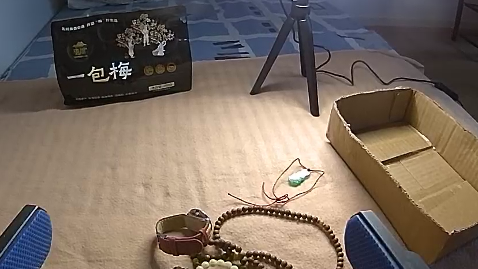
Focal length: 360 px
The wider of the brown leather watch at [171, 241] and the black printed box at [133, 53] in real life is the black printed box.
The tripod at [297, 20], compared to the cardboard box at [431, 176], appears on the left side in the image.
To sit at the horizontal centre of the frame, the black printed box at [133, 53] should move right.
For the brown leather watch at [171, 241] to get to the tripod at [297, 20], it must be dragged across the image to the right.
